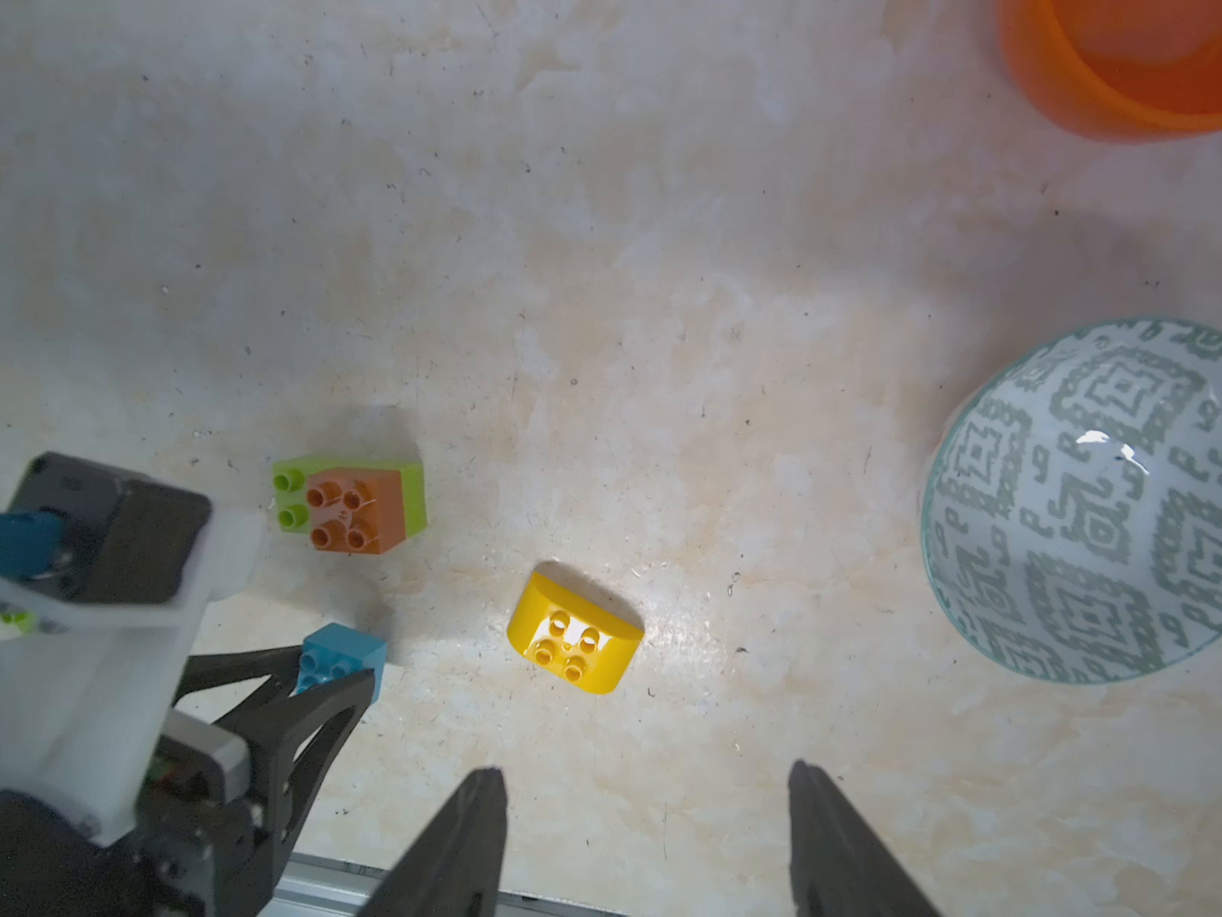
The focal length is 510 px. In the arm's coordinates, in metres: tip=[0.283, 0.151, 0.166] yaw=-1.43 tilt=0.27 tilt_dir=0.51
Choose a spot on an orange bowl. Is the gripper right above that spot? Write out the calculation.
Orange bowl: pixel (1195, 63)
Going straight down, the gripper lands at: (685, 522)
Gap right in the image ~ 0.174 m
Gap up in the image ~ 0.164 m
Image right, in the arm's axes = (cos(yaw), sin(yaw)) = (cos(-1.43), sin(-1.43)) = (0.140, -0.990)
Image up, in the arm's axes = (-sin(yaw), cos(yaw)) = (0.990, 0.140)
Move = gap right * image right + gap up * image up = 0.174 * (0.140, -0.990) + 0.164 * (0.990, 0.140) = (0.187, -0.149) m
Target = tip + move = (0.283, 0.151) + (0.187, -0.149) = (0.470, 0.002) m
Distance to move = sqrt(0.187**2 + (-0.149)**2) = 0.239 m
Lined up (within 0.02 m)? 0.239 >= 0.02, so no
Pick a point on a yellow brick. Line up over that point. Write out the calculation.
Yellow brick: pixel (573, 632)
Going straight down, the gripper lands at: (685, 522)
Gap right in the image ~ -0.051 m
Gap up in the image ~ -0.046 m
Image right, in the arm's axes = (cos(yaw), sin(yaw)) = (cos(-1.43), sin(-1.43)) = (0.140, -0.990)
Image up, in the arm's axes = (-sin(yaw), cos(yaw)) = (0.990, 0.140)
Move = gap right * image right + gap up * image up = -0.051 * (0.140, -0.990) + (-0.046) * (0.990, 0.140) = (-0.053, 0.044) m
Target = tip + move = (0.283, 0.151) + (-0.053, 0.044) = (0.230, 0.195) m
Distance to move = sqrt((-0.053)**2 + 0.044**2) = 0.069 m
Lined up before moving (within 0.02 m)? 0.069 >= 0.02, so no
